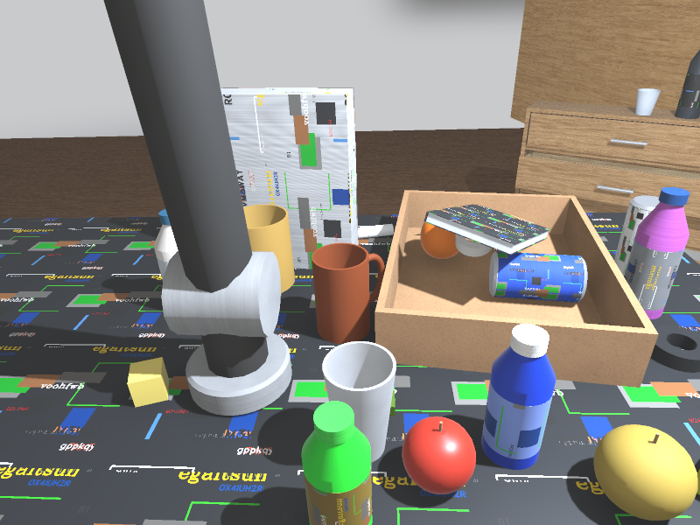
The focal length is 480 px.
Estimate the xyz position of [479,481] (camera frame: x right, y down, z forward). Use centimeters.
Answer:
(11.9, 20.2, 44.1)

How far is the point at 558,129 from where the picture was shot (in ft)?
6.315

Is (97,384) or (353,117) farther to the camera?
(353,117)

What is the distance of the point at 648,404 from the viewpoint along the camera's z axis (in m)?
0.515

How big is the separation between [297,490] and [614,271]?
1.543 feet

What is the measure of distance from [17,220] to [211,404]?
803 millimetres

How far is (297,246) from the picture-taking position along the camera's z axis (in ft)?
2.556

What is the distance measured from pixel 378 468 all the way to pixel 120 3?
43.6 centimetres

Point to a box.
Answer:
(297,159)

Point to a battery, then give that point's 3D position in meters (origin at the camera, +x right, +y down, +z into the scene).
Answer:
(375, 231), at (0.048, -0.057, 0.883)

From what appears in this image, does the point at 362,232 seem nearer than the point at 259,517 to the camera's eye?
No

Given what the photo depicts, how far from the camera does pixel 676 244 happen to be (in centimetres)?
59.1

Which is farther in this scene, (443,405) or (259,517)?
(443,405)

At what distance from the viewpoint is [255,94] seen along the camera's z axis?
67.2cm

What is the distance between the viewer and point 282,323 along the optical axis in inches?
26.26

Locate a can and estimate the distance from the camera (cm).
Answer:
(538, 276), 65.2 cm

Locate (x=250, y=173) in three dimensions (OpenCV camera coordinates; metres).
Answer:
(-0.152, -0.136, 0.733)

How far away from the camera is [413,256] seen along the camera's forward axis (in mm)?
817

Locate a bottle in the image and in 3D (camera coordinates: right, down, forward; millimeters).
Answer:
(519, 400), at (145, 118, 409)

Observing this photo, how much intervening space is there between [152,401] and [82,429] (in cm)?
7.3

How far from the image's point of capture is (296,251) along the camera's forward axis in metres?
0.785
